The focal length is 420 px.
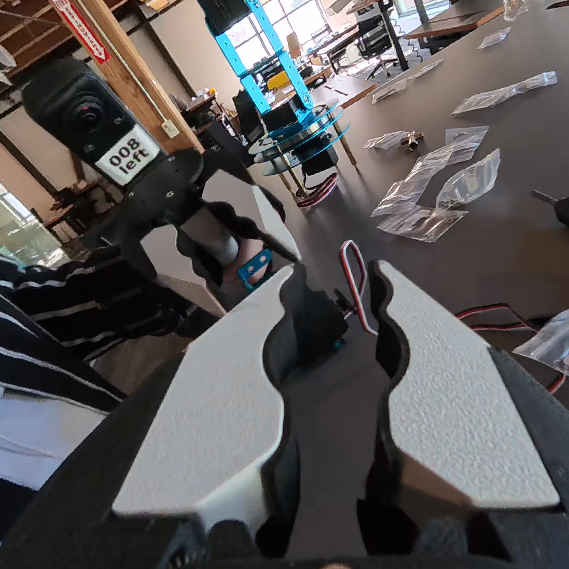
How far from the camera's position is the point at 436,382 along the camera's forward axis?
0.266ft

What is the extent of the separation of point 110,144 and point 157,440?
265 millimetres

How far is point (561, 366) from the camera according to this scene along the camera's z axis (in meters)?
0.14

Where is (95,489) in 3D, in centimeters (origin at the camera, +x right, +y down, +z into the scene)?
(-2.9, 3.2, 6.9)

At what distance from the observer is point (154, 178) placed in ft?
1.03

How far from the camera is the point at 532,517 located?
0.183ft

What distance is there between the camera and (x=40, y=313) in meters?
0.39

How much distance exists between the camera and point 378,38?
15.536ft

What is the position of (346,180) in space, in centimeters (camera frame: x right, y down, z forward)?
(7.6, -12.0, 48.4)

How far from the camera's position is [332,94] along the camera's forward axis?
295.3 centimetres

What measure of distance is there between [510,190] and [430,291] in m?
0.11

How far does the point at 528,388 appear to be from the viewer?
0.252ft

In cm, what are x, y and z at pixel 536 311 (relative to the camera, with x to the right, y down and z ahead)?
(12.3, 1.3, 18.7)

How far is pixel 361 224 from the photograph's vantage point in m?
0.37
